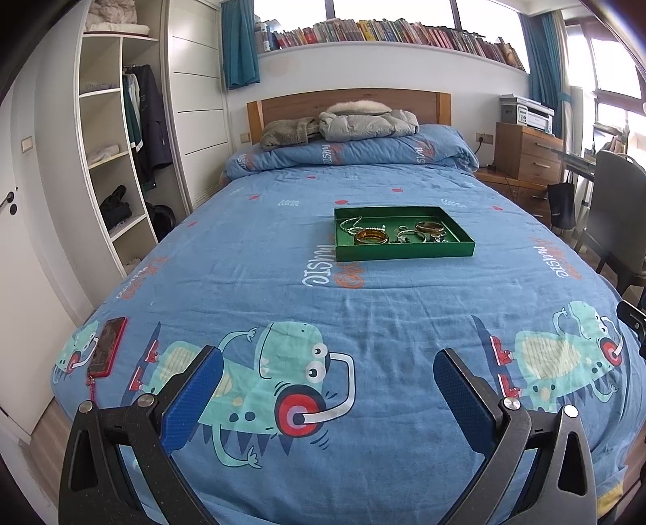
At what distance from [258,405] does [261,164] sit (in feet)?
4.54

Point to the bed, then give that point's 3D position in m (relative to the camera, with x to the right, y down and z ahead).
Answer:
(242, 282), at (-0.167, 0.015, 0.463)

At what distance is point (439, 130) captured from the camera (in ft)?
4.28

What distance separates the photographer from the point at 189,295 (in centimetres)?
45.2

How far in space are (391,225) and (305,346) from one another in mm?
409

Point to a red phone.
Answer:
[106,347]

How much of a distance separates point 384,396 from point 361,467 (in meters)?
0.09

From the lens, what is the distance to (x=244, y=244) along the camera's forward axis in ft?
1.98

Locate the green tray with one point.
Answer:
[403, 249]

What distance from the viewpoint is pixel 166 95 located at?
951 mm

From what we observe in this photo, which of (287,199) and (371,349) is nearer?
(371,349)

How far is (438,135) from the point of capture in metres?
1.26

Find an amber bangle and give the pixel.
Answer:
[370,236]

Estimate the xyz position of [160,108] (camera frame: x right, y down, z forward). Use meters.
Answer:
(-0.984, -0.984, 0.961)

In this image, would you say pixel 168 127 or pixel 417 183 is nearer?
pixel 417 183

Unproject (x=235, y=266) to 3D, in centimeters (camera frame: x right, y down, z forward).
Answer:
(-20.2, -2.0, 51.6)

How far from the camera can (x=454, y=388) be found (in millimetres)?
87

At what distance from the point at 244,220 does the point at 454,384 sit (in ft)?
2.50

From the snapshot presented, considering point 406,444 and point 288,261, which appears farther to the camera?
point 288,261

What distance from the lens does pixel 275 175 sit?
49.19 inches

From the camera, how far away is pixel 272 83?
147.4 centimetres
